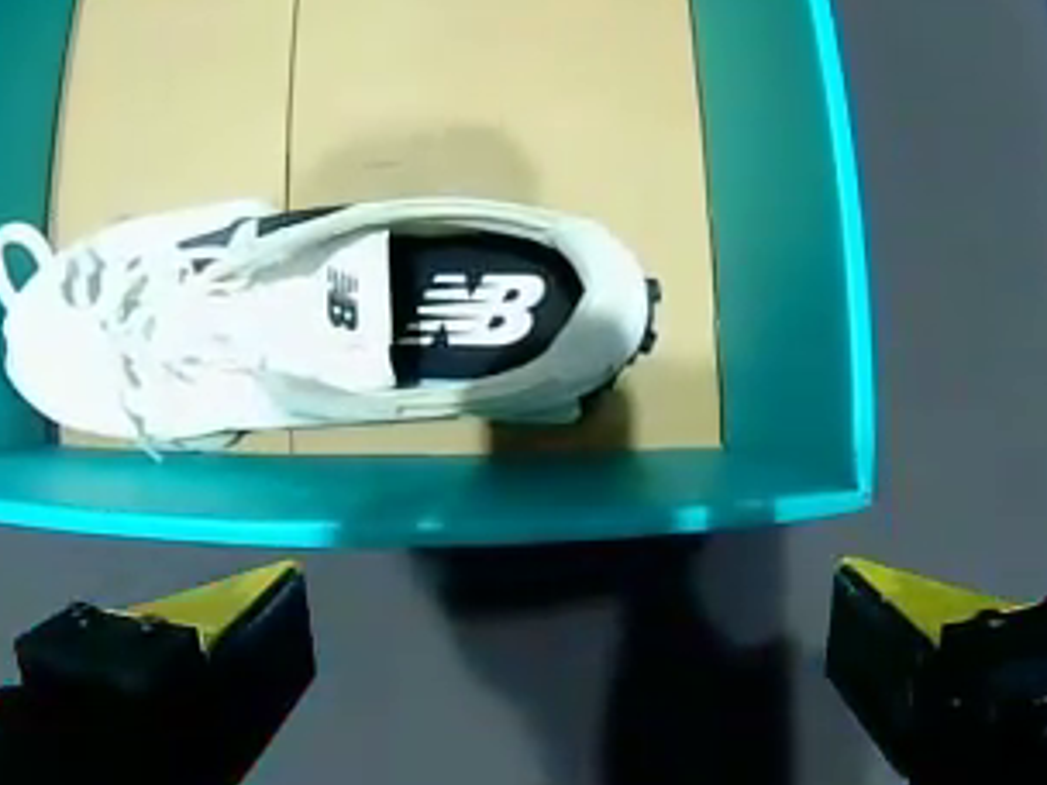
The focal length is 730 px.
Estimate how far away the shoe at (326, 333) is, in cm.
24.6
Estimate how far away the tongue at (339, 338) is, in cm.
25.0
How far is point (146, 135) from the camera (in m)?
0.330
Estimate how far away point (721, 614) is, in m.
0.351
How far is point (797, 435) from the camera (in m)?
0.267
